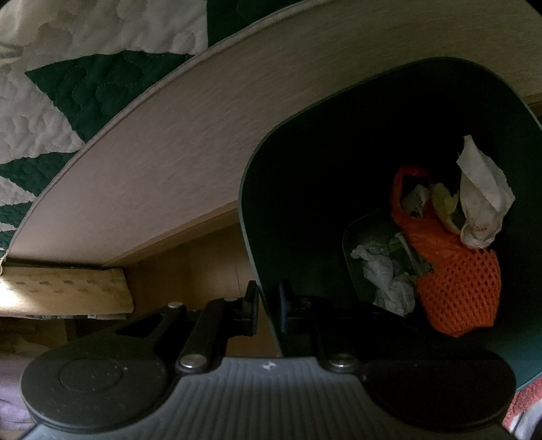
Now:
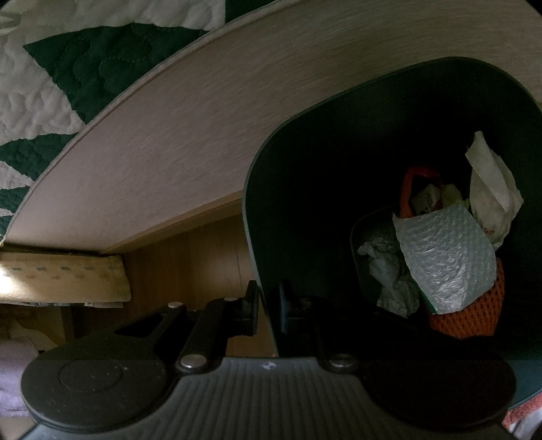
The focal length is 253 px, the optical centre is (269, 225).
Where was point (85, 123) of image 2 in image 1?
[85, 142]
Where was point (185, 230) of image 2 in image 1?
[184, 241]
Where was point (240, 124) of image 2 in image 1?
[230, 138]
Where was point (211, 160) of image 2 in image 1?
[205, 173]
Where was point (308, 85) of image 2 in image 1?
[292, 98]
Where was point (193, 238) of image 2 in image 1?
[193, 249]
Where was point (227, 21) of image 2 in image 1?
[209, 46]
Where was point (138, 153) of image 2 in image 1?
[135, 169]
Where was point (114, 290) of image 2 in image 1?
[116, 302]
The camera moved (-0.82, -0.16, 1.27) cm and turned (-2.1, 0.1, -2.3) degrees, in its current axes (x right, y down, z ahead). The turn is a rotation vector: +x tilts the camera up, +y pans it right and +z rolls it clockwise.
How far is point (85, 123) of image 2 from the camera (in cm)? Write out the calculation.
In image 1: (85, 142)
Lens distortion: too large to triangulate
Estimated depth ≈ 14.0 cm
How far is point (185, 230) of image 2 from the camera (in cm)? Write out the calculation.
In image 1: (184, 241)
Lens distortion: small
Corrected for the turn = (184, 241) rotated by (2.1, -0.1, 2.3) degrees = (183, 228)
Disparity in x = 183 - 185 = -2 px, too small to triangulate
Estimated depth ≈ 59.6 cm
